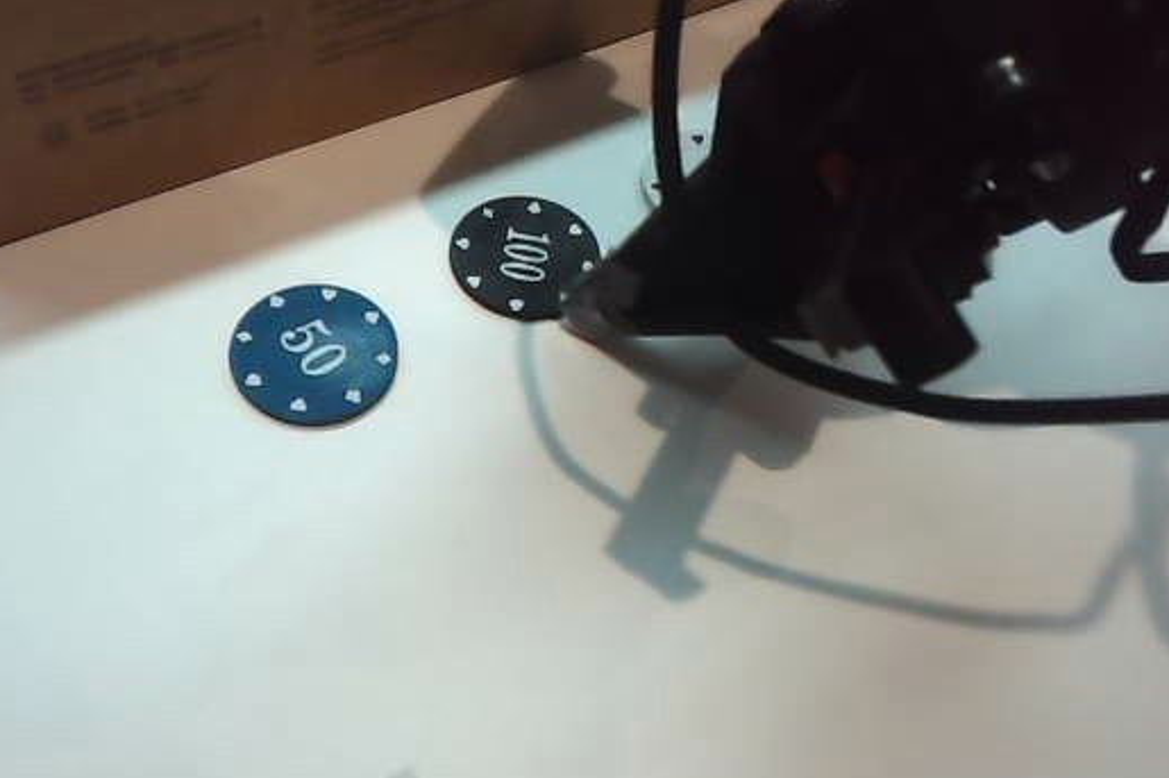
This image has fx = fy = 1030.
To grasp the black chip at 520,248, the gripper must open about 3.3 cm.
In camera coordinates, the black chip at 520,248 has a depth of 26.4 cm.
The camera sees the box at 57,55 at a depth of 22.3 cm.
